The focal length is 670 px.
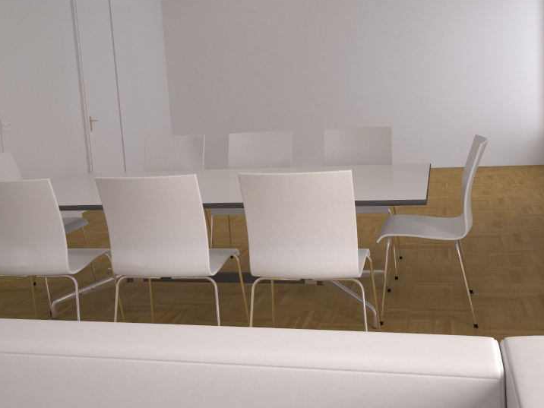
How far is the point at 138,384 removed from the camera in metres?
1.17

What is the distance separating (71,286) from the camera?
15.0 feet

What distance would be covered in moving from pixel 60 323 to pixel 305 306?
2653mm

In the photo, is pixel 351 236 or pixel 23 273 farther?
pixel 23 273

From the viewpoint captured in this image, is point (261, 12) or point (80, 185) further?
point (261, 12)

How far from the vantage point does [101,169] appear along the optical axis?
7654 mm

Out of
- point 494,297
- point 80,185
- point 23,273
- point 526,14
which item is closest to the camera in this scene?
point 23,273

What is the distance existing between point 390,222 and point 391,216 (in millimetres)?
159

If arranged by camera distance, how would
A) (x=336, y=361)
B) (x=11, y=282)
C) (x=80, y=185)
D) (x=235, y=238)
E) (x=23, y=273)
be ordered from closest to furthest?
(x=336, y=361)
(x=23, y=273)
(x=80, y=185)
(x=11, y=282)
(x=235, y=238)

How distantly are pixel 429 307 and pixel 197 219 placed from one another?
1527 millimetres

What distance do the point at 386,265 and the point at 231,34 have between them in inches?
252

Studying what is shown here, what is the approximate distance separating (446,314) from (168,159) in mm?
2386

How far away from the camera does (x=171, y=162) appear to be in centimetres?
502

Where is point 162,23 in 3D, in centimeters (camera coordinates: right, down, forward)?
(-154, -254, 942)

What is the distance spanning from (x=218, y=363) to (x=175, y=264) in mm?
1888

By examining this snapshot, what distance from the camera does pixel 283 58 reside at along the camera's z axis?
9.10m

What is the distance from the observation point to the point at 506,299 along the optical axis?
3795 mm

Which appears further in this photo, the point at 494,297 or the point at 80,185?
the point at 80,185

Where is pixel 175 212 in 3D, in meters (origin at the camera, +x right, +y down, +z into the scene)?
(-0.42, 0.04, 2.93)

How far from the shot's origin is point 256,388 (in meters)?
1.12

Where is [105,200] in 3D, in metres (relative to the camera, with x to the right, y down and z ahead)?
(-0.74, -0.01, 3.00)

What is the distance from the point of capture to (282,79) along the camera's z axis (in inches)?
361

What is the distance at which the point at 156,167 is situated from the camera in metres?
5.04
